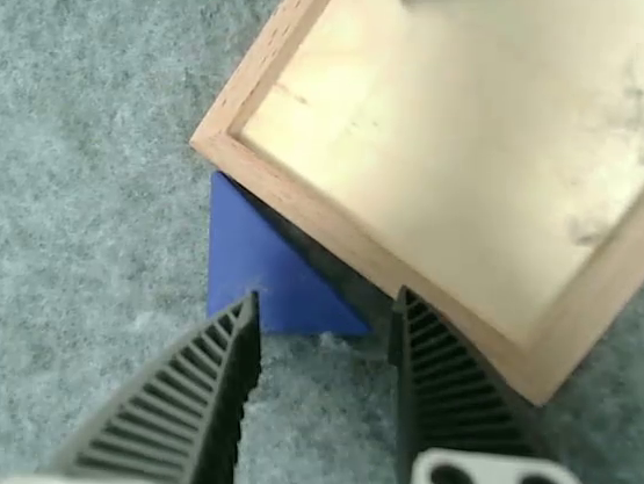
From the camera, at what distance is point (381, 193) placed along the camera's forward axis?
0.467 feet

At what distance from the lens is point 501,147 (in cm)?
13.6

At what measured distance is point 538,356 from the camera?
0.426 ft

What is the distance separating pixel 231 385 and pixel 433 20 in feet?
0.348

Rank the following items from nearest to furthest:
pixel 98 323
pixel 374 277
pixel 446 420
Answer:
pixel 446 420, pixel 374 277, pixel 98 323

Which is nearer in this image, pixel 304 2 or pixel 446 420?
pixel 446 420

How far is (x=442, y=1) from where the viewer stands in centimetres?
14.1

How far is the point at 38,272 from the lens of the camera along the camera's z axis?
0.167 meters

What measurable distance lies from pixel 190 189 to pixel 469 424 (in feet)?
0.346

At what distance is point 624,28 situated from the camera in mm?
131

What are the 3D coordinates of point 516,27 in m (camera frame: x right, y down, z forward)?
(0.049, -0.054, 0.136)

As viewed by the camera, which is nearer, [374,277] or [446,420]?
[446,420]

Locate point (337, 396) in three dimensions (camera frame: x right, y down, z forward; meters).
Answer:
(0.004, 0.041, 0.141)

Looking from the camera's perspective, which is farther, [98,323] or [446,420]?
[98,323]

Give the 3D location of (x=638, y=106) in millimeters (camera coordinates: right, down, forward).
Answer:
(76, -32, 130)

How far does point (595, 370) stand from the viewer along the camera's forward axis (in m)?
0.131

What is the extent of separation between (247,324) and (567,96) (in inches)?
3.76

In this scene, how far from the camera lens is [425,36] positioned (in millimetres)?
142

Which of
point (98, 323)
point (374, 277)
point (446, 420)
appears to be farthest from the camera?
point (98, 323)

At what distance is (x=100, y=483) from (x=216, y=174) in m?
0.091

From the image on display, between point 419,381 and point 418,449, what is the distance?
0.016 m

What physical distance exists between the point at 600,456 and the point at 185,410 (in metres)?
0.100

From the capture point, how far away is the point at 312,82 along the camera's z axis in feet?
0.486
